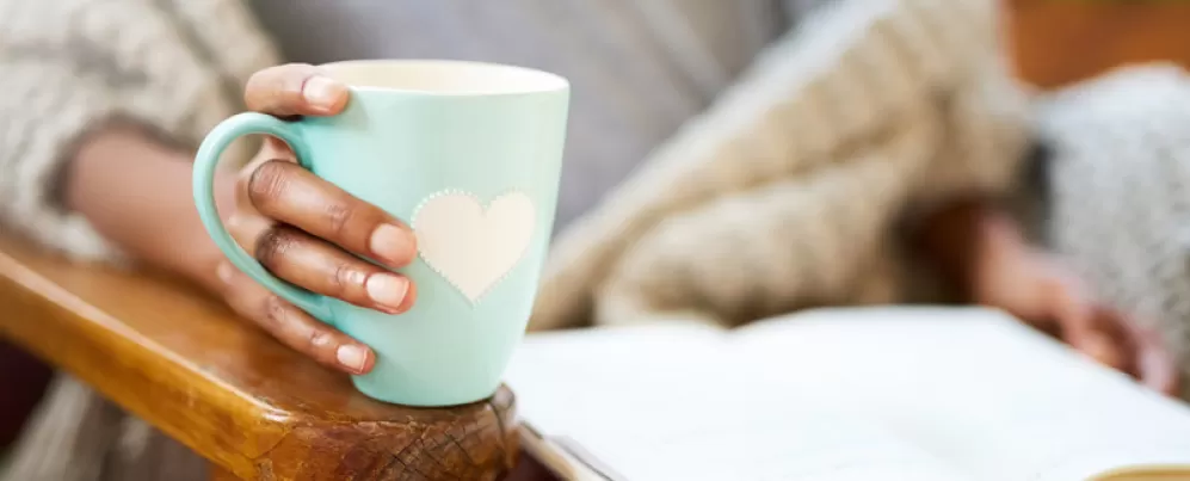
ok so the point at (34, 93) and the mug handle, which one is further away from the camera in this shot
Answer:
the point at (34, 93)
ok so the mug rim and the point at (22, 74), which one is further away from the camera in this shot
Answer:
the point at (22, 74)
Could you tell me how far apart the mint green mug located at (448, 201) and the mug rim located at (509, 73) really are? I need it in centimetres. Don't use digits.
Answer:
seven centimetres
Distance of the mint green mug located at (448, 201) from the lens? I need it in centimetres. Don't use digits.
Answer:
forty centimetres
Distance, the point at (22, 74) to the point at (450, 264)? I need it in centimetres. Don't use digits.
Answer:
twenty-nine centimetres
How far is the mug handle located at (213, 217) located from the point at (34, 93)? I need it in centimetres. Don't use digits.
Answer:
twenty-one centimetres
